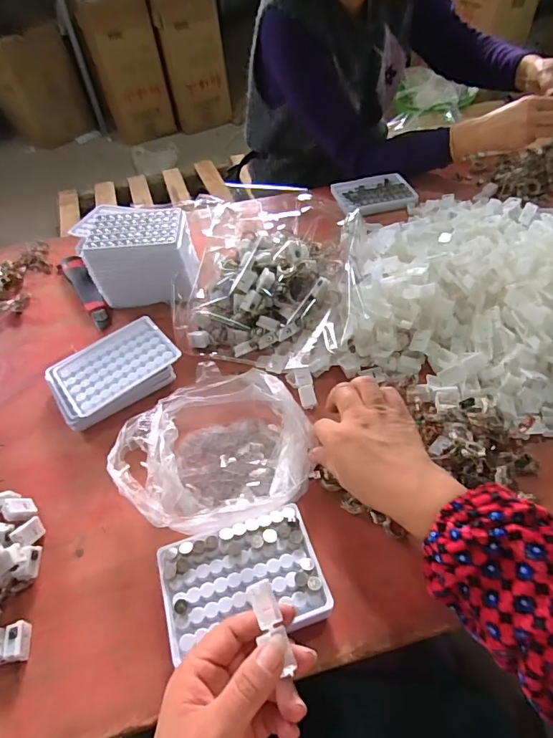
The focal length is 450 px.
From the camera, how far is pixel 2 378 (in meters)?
0.59

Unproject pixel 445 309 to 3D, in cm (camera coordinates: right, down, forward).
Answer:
(20.4, -7.2, 55.0)

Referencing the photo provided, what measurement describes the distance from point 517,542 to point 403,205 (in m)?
0.62

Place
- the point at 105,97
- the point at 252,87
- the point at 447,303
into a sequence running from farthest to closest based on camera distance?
1. the point at 105,97
2. the point at 252,87
3. the point at 447,303

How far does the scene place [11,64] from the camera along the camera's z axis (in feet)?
6.64

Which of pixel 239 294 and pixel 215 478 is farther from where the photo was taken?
pixel 239 294

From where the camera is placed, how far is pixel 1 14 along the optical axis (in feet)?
6.17

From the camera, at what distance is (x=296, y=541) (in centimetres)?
39.8

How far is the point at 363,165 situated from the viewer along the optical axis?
85.9 cm

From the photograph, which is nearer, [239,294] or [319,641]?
[319,641]

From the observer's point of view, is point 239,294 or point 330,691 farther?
point 239,294

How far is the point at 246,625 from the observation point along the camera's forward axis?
30.5 centimetres

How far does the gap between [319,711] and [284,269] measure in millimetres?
469

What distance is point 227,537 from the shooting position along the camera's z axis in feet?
1.32

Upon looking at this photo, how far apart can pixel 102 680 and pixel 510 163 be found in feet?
3.10

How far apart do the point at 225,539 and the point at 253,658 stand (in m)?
0.13

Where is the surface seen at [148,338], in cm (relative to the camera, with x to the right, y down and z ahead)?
(-15.7, -3.7, 55.7)

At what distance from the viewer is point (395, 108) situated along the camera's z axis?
2.08 metres

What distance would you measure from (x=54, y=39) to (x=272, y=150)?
170.4 cm

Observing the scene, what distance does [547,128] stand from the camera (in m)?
0.71

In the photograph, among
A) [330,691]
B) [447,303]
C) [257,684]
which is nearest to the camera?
[257,684]

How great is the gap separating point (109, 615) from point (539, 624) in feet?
1.08

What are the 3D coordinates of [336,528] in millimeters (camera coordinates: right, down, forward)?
(57, 151, 431)
